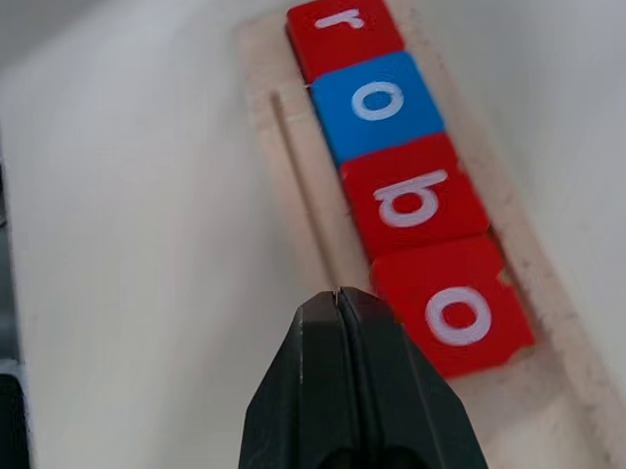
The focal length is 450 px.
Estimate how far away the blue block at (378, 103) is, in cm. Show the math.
Physical span ≈ 3.1 cm
Opposite edges: (321, 123), (426, 88)
Span in pixels = √((426 − 321)² + (123 − 88)²) = 111 px
Distance = focal length × physical span / span in pixels = 450 × 3.1 / 111 = 12.6 cm
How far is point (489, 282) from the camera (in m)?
0.105
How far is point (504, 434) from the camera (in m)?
0.102
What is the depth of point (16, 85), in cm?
18.0
